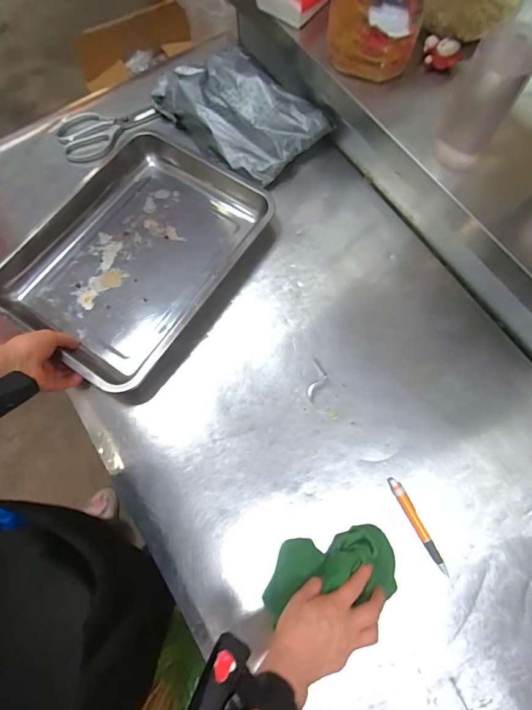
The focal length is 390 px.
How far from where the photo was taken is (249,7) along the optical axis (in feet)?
2.199

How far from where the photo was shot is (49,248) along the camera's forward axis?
24.41 inches

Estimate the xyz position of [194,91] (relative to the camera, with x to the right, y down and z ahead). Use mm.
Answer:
(-119, -436, 643)

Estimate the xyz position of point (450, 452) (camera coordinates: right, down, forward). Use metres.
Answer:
(0.255, 0.133, 0.534)

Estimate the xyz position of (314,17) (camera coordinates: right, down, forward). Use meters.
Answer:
(0.074, -0.517, 0.595)

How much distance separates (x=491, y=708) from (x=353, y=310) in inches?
20.38

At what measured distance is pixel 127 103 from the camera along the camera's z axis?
0.711m

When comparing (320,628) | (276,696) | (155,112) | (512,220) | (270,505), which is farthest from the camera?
(155,112)

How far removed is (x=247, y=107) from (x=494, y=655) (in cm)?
85.4

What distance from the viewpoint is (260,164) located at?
2.105 feet

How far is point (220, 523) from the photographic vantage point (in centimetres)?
51.2

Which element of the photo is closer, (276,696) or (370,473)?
(276,696)

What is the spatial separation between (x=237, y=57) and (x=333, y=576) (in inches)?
31.75

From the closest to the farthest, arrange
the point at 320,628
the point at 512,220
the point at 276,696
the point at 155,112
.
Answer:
the point at 276,696
the point at 320,628
the point at 512,220
the point at 155,112

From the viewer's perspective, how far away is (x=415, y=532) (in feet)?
1.659

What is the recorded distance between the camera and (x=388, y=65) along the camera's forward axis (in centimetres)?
53.7

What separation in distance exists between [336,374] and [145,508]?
0.323m

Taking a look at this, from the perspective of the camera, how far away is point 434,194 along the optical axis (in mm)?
555

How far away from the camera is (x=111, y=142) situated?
68.9 centimetres

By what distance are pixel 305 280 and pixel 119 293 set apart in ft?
0.963

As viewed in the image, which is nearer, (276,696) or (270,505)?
(276,696)

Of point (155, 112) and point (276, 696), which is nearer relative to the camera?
point (276, 696)

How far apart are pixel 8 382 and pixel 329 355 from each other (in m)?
0.406
